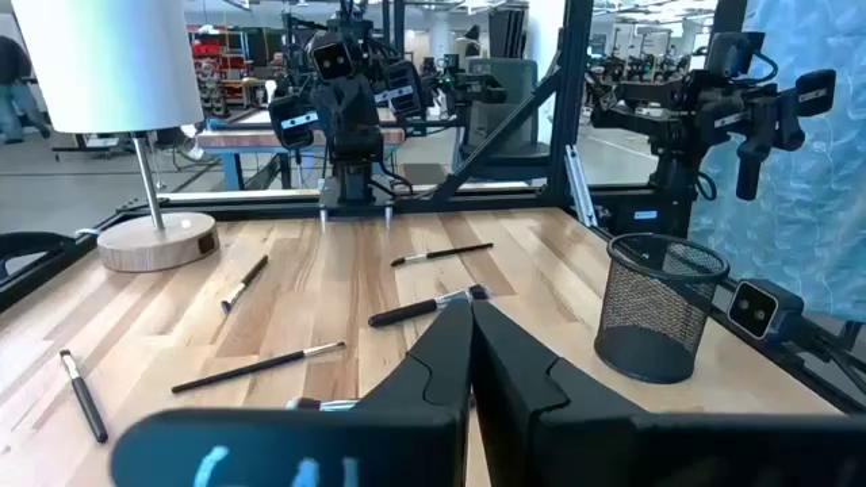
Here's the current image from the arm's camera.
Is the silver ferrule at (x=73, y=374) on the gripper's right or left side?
I'd say left.
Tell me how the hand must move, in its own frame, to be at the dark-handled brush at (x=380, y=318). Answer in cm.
It's 6.5 cm left, 15.7 cm down and 28.5 cm forward.
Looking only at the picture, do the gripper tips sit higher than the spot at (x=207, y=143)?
No.
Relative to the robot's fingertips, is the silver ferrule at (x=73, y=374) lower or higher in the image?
The silver ferrule at (x=73, y=374) is lower in the image.
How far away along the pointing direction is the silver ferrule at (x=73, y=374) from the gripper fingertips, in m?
That'd be 0.199 m.
